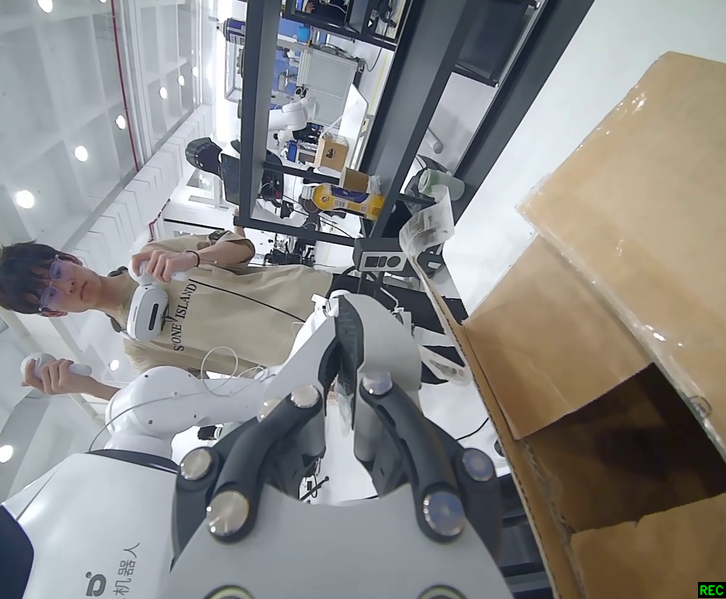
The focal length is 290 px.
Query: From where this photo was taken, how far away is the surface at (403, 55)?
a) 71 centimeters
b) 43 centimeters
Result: a)
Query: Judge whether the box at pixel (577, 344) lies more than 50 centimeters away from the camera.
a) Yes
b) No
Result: b)
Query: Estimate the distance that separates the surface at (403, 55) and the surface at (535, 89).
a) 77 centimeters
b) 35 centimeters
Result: b)
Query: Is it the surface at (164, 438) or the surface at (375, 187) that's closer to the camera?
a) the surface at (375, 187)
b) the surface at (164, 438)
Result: b)
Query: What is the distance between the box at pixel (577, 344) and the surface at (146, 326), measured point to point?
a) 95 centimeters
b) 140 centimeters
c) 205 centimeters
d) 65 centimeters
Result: a)
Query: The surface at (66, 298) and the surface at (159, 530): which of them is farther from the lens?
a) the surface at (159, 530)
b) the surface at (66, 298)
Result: b)
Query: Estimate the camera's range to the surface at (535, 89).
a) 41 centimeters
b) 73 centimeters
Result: b)
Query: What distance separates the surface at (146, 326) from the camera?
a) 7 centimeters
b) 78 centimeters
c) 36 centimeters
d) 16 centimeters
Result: b)
